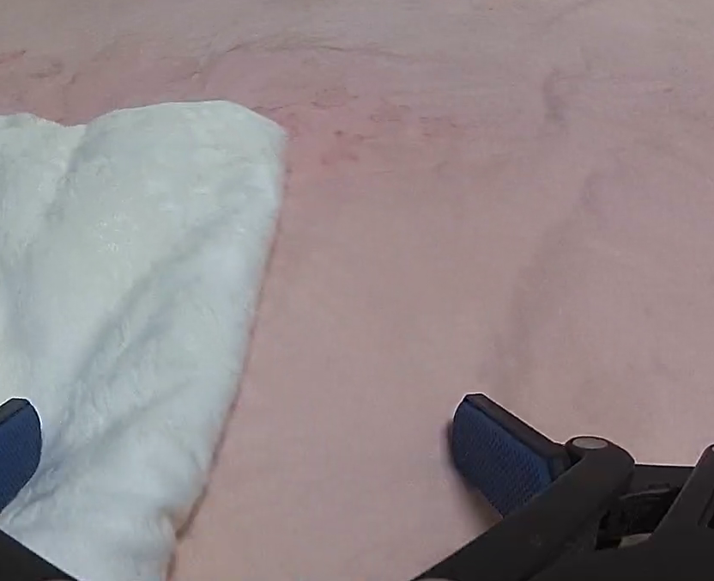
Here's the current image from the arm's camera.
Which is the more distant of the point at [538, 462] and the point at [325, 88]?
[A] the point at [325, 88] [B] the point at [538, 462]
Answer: [A] the point at [325, 88]
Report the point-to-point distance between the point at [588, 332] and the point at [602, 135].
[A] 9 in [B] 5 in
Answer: [B] 5 in
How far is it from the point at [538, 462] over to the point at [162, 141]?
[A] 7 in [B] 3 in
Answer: [A] 7 in
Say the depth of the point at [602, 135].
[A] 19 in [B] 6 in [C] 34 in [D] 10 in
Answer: [D] 10 in
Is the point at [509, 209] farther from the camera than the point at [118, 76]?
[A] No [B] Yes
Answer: [A] No
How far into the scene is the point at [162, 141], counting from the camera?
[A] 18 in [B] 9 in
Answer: [B] 9 in
